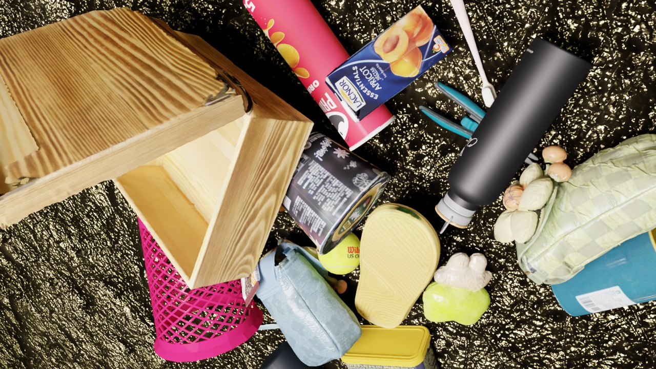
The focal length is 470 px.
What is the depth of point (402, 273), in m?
0.61
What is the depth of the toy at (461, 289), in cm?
62.8
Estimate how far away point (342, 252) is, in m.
0.65
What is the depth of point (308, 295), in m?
0.66
